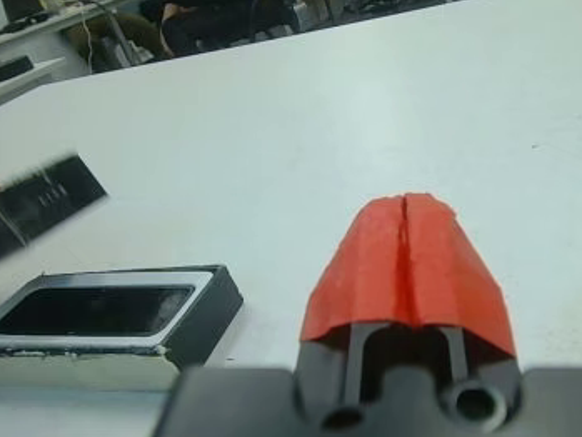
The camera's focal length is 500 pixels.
Of the pair the spot at pixel (526, 164) and the spot at pixel (189, 22), the one farther out is the spot at pixel (189, 22).
The depth of the spot at pixel (292, 276) is 23.1 cm.
In this image, the depth of the spot at pixel (180, 24) is roughly 290.2 cm.
The depth at the spot at pixel (544, 174) is 22.8 cm.
